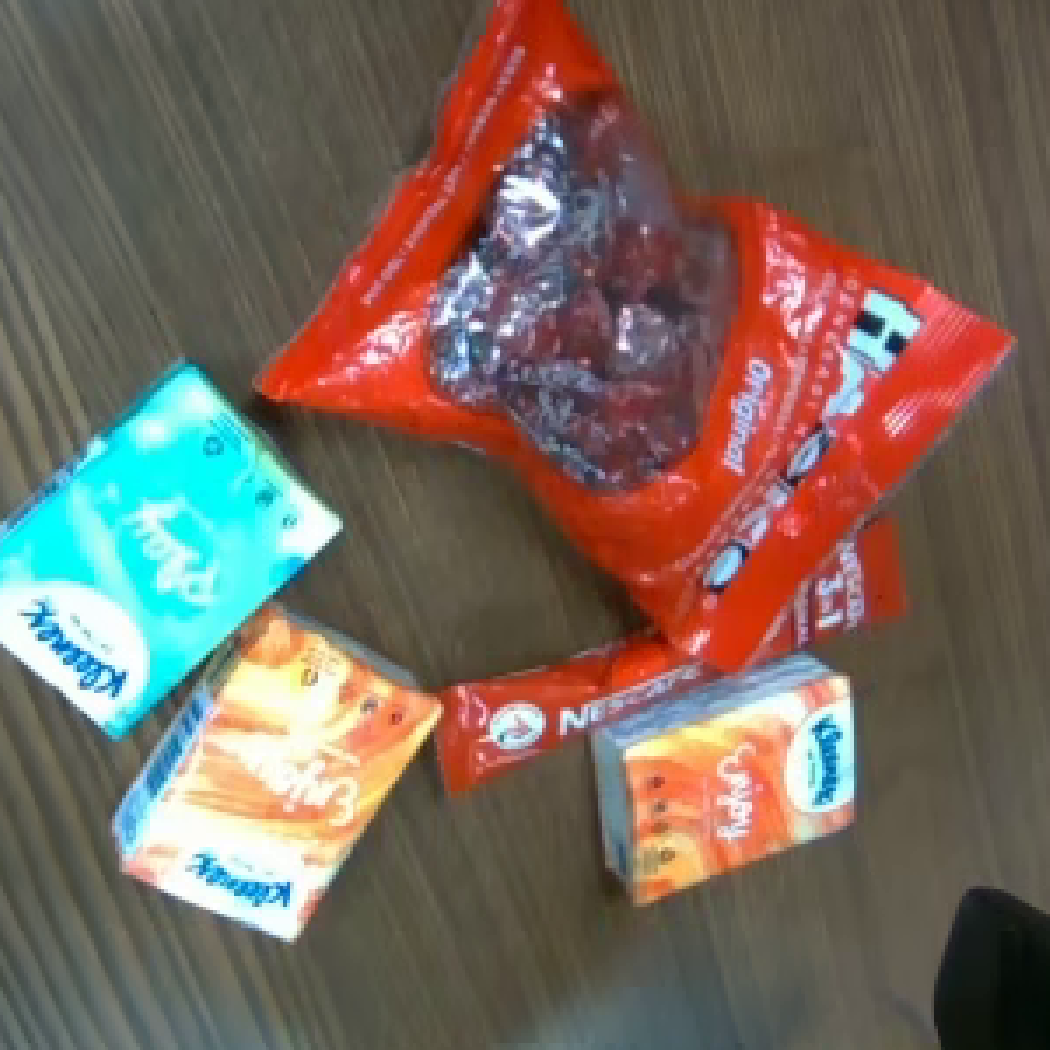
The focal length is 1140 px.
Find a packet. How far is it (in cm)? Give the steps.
Location: (299, 729)
Opposite edges: (190, 899), (355, 644)
Span in the image = √((355 − 190)² + (899 − 644)²) = 304 px
Actual span ≈ 7.5 cm
Depth = focal length × actual span ÷ span in the image = 1140 × 7.5 ÷ 304 = 28.1 cm
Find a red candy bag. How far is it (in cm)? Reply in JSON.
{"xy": [621, 330], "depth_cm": 26.4}
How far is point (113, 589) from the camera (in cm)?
25.1
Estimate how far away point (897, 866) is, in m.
0.383
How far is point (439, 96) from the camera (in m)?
0.272
